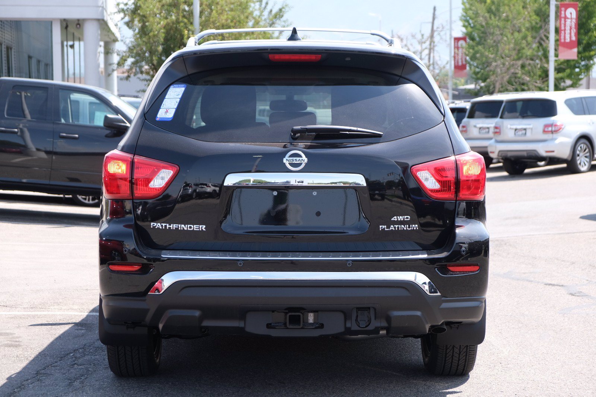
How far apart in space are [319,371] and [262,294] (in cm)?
115

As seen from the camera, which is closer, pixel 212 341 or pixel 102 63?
pixel 212 341

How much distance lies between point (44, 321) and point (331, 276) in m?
2.92

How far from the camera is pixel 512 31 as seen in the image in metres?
42.8

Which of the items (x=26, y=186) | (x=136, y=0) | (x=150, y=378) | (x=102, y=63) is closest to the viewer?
(x=150, y=378)

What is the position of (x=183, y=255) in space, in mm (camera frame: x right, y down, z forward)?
(-539, 268, 3514)

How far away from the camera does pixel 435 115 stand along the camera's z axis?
12.3ft

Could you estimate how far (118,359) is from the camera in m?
4.13

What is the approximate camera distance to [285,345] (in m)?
5.02

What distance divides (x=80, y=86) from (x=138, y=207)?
7.91 meters

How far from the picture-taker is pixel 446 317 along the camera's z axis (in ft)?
11.9

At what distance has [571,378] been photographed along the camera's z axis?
4.32m

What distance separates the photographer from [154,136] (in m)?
3.64

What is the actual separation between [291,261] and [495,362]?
6.09 feet

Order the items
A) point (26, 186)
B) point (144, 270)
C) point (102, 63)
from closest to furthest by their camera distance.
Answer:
point (144, 270) < point (26, 186) < point (102, 63)

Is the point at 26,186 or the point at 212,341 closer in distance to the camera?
the point at 212,341

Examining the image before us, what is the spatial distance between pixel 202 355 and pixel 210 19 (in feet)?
79.2

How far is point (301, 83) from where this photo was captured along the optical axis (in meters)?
3.75

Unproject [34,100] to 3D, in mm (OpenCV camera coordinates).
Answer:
(-3827, -1428, 10844)

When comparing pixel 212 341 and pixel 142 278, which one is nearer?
pixel 142 278

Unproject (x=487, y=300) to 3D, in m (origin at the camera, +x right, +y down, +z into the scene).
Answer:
(1.61, 0.87, 6.36)

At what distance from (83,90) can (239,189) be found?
316 inches

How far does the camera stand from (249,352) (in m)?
4.84
